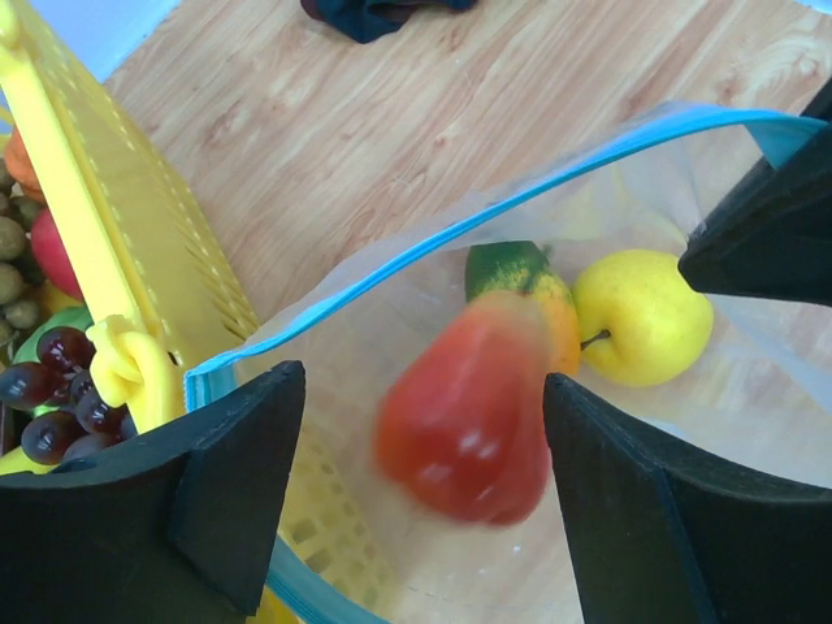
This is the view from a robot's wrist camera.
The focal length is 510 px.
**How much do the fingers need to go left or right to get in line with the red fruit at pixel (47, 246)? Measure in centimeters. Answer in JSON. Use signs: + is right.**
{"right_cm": -22.9}

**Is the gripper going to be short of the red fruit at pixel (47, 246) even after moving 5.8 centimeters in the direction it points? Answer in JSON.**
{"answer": true}

